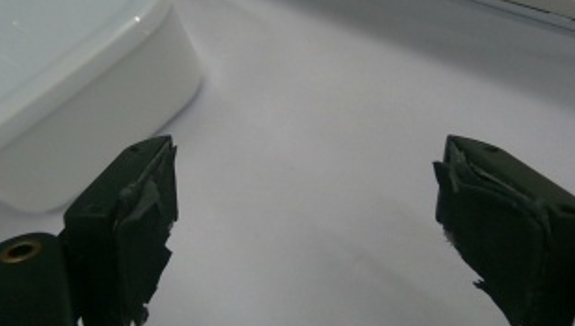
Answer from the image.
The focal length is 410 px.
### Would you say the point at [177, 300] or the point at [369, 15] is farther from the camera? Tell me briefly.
The point at [369, 15] is the farther one.

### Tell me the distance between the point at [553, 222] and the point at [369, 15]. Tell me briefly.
approx 17.9 centimetres

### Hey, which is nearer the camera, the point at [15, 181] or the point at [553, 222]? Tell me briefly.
The point at [553, 222], by the look of it.

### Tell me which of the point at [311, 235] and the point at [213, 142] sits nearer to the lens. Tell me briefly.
The point at [311, 235] is closer to the camera.

